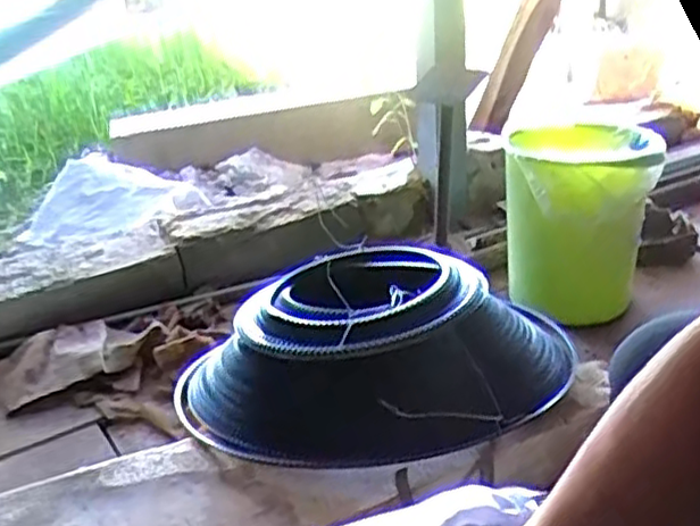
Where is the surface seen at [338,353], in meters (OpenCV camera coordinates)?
(-0.014, 0.107, 0.917)

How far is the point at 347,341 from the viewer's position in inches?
36.35

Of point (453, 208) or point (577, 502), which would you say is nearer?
point (577, 502)

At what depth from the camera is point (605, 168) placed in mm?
1212

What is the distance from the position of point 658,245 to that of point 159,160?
1.196m

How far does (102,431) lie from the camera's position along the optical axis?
1131mm

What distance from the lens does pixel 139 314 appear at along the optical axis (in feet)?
4.423

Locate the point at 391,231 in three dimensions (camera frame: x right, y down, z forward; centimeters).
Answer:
(8.7, -6.7, 164.1)

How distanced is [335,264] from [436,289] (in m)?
0.165

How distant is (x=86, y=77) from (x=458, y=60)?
1.514 m

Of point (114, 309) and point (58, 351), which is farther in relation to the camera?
point (114, 309)

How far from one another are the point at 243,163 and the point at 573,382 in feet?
4.290

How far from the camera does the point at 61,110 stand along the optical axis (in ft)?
7.895

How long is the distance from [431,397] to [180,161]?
4.397 ft

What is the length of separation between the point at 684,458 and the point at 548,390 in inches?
20.11

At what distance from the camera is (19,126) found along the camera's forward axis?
226.5 cm

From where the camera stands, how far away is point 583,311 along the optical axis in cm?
127.7

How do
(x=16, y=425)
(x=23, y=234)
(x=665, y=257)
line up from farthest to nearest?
1. (x=23, y=234)
2. (x=665, y=257)
3. (x=16, y=425)

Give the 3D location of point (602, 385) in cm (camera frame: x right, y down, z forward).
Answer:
(32.6, 15.8, 100.4)

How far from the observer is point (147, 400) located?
1161 mm

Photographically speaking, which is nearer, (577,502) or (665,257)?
(577,502)

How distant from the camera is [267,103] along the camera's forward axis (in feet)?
9.137

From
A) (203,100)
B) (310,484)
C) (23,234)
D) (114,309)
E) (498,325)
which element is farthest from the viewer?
(203,100)
